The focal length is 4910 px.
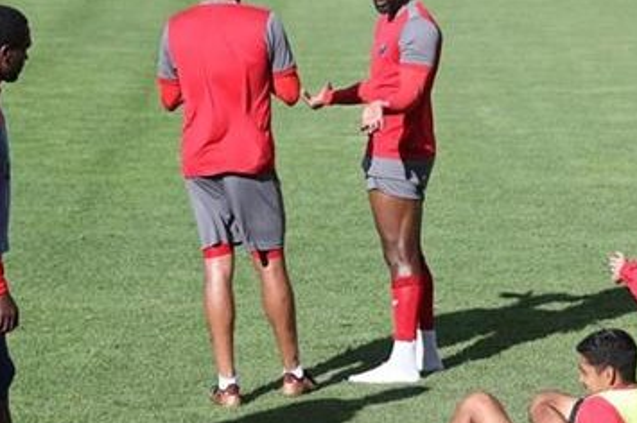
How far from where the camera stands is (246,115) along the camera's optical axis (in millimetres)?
22761

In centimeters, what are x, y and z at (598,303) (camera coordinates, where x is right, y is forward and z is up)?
(155, 2725, -51)

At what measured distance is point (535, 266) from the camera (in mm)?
29294

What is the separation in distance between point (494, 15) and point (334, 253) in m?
24.6

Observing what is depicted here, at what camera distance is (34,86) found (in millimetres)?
44166

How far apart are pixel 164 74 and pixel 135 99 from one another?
19719 mm

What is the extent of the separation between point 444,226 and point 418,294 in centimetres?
785

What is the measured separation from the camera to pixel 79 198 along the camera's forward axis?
33588mm

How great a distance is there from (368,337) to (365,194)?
26.1 feet

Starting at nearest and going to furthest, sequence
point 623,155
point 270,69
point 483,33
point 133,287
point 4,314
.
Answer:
point 4,314 < point 270,69 < point 133,287 < point 623,155 < point 483,33

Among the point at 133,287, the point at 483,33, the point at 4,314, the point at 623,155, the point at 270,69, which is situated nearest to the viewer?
the point at 4,314

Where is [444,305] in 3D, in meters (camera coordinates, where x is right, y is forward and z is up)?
(0.70, 27.50, -0.53)

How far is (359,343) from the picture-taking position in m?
25.7

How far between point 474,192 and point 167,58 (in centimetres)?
1135

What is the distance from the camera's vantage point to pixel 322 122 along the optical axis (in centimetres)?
4040

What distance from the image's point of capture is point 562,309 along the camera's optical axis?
27.1 metres

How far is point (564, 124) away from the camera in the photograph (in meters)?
40.0

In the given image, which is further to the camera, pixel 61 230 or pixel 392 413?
pixel 61 230

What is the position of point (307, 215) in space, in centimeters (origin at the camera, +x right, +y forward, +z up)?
(-7, 3244, -3)

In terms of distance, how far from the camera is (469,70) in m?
46.1

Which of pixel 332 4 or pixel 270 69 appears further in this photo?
pixel 332 4

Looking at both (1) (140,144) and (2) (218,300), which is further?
(1) (140,144)

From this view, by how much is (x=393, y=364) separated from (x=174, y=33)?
87.7 inches
